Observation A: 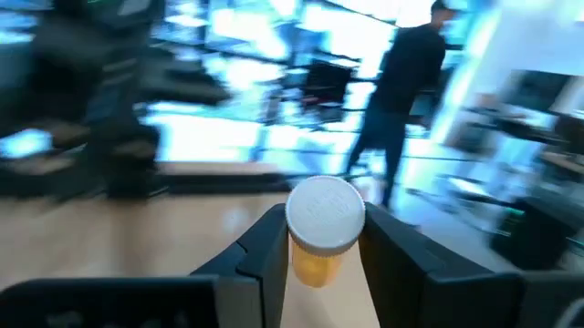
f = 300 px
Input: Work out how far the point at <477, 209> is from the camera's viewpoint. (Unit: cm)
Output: about 303 cm
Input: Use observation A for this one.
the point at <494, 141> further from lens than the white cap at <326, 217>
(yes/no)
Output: yes
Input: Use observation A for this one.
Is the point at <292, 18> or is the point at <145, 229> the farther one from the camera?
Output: the point at <292, 18>
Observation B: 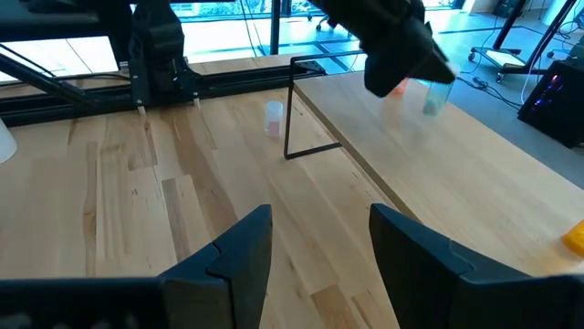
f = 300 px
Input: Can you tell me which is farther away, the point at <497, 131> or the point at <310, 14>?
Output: the point at <310, 14>
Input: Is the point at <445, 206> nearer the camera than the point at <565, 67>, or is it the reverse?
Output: the point at <445, 206>
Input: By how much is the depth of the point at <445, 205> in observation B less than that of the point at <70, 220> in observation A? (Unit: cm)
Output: 22 cm
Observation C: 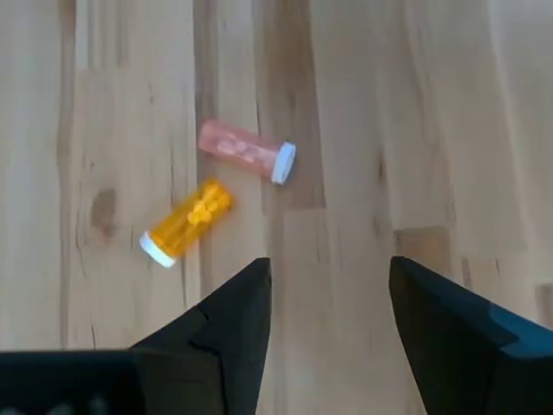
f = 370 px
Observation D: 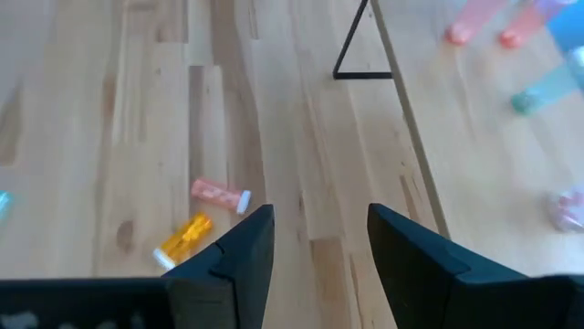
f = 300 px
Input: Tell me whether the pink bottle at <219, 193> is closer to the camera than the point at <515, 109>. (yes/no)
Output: no
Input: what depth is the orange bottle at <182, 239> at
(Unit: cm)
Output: about 31 cm
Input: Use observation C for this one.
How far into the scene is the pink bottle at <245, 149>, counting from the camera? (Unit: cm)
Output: about 26 cm
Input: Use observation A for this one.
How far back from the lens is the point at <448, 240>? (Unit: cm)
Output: about 239 cm
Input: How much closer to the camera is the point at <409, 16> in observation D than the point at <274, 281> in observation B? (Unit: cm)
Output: 6 cm
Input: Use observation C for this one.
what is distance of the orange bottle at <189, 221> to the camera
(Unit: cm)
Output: about 24 cm
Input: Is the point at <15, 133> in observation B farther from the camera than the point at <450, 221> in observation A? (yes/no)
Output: no
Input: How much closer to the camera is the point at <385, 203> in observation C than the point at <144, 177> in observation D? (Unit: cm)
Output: 9 cm
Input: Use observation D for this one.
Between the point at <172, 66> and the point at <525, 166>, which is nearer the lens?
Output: the point at <525, 166>
